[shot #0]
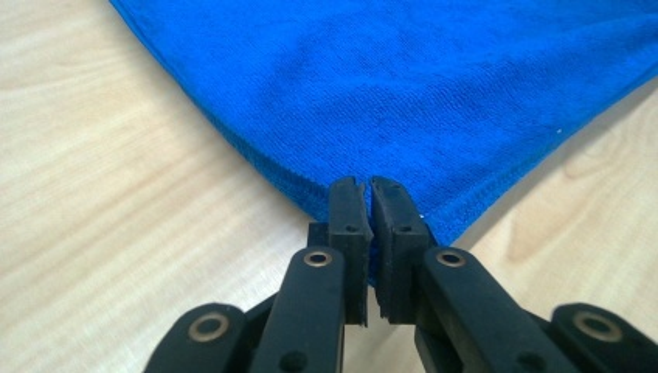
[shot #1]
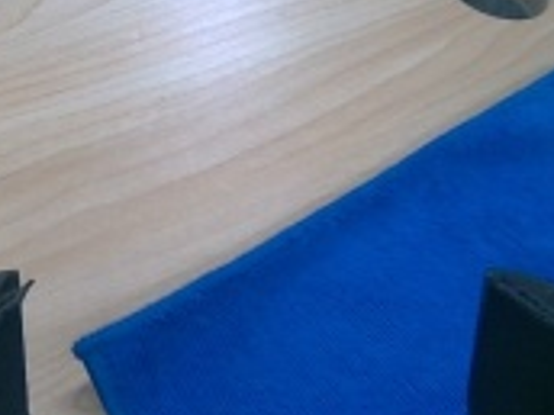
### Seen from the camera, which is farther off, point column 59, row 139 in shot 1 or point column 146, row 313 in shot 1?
I'd go with point column 59, row 139 in shot 1.

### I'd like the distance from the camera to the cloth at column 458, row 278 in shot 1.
Roughly 24.5 cm from the viewpoint.

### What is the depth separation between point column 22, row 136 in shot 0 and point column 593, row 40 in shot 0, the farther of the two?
Point column 593, row 40 in shot 0 is farther by 3.3 cm.

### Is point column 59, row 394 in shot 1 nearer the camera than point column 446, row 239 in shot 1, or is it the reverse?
Going with point column 59, row 394 in shot 1.

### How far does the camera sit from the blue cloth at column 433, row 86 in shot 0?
I'd say 17.1 cm.

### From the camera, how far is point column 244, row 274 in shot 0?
Around 13.1 cm.

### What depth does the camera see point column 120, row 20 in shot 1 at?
About 29.8 cm from the camera.

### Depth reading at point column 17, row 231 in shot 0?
The depth is 13.7 cm.

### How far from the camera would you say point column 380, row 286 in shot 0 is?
About 8.7 cm.

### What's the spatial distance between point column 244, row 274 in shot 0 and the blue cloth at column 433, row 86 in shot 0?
I get 12.7 cm.

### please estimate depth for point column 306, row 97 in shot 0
About 16.8 cm.

